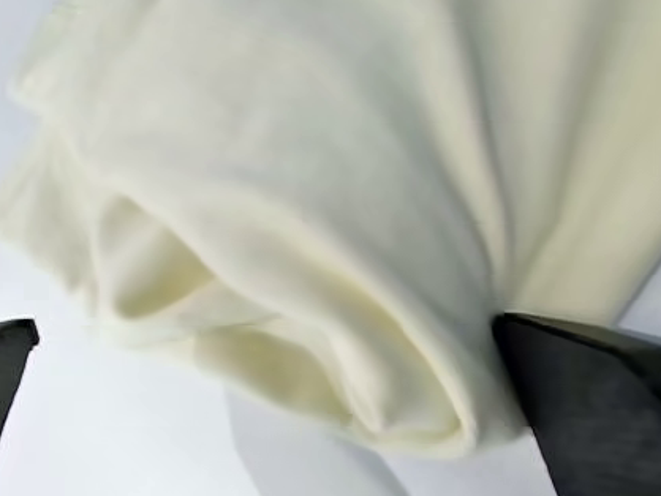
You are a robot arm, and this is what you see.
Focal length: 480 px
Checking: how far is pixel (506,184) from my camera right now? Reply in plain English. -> The depth of pixel (506,184) is 0.098 metres.
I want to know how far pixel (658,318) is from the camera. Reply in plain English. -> Pixel (658,318) appears at a camera distance of 0.096 metres.
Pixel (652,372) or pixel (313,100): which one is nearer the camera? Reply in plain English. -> Looking at pixel (652,372) and pixel (313,100), what sits nearer the lens is pixel (652,372).
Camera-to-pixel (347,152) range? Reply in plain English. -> Pixel (347,152) appears at a camera distance of 0.099 metres.
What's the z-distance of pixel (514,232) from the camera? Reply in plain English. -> In this image, the depth of pixel (514,232) is roughly 0.095 metres.
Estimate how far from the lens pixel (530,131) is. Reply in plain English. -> Pixel (530,131) appears at a camera distance of 0.100 metres.
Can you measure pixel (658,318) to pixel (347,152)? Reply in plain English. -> The straight-line distance between pixel (658,318) and pixel (347,152) is 0.068 metres.
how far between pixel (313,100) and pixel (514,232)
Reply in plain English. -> Going straight from pixel (313,100) to pixel (514,232) covers 0.049 metres.
